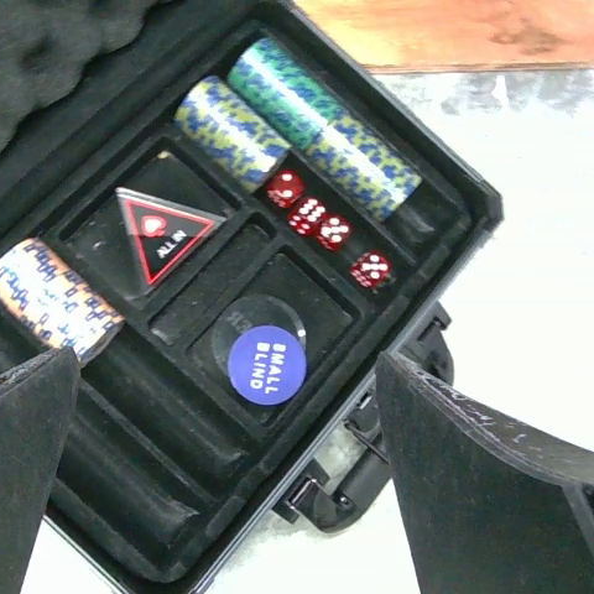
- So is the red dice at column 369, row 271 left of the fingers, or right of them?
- Right.
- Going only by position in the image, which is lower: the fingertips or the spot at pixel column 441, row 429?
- The spot at pixel column 441, row 429.
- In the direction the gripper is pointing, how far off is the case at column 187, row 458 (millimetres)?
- 46 millimetres.
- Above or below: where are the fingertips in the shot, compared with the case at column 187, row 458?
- Above.
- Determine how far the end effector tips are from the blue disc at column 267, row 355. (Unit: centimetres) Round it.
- 18 centimetres.
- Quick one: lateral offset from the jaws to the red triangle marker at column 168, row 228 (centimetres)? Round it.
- Left: 4 centimetres.
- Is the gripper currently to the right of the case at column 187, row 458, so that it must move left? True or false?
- True.
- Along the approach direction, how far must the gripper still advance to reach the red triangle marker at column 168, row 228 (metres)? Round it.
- 0.17 metres.
